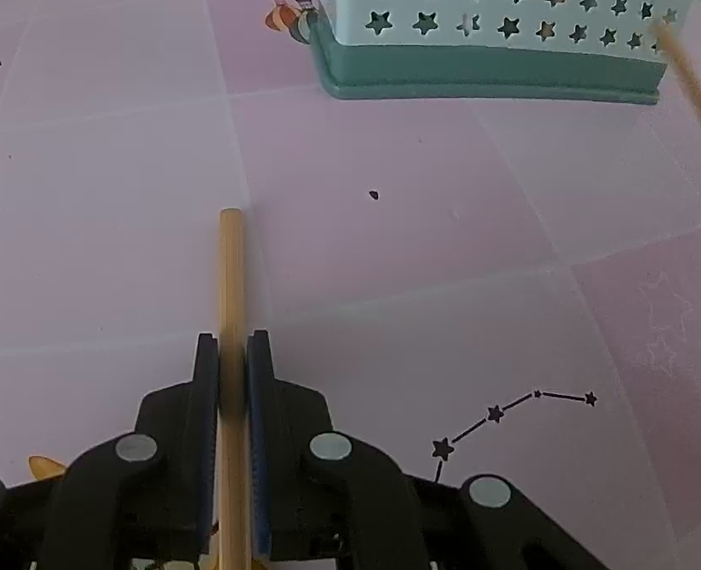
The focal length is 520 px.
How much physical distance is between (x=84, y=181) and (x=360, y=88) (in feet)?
0.36

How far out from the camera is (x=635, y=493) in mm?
122

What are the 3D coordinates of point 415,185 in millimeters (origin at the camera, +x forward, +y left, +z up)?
(171, -22, 33)

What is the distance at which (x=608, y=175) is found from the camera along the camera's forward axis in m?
0.19

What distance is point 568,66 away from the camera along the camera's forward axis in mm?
198

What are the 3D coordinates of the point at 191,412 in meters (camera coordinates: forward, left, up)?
(0.087, 0.028, -0.023)

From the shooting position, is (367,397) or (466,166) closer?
(367,397)

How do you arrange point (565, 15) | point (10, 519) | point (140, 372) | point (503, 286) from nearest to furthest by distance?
point (10, 519), point (140, 372), point (503, 286), point (565, 15)

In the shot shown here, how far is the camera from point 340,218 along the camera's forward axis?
159 millimetres

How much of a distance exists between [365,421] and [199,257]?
0.07 m

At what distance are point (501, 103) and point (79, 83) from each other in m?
0.18

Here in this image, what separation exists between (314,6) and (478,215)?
14.5 centimetres

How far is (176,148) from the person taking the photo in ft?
0.55

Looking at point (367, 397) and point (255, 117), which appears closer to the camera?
point (367, 397)

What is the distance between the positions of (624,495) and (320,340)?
10.0cm

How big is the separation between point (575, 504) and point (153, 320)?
125 mm

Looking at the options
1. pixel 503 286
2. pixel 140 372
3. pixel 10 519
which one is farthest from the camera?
pixel 503 286

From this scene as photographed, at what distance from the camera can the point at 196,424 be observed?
85 millimetres

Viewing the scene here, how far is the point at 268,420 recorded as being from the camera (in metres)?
0.09

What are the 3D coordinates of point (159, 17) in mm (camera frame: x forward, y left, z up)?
(215, 90, 131)

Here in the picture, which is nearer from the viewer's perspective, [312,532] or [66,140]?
[312,532]

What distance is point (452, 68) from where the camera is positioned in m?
0.19

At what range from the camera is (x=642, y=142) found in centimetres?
20.5
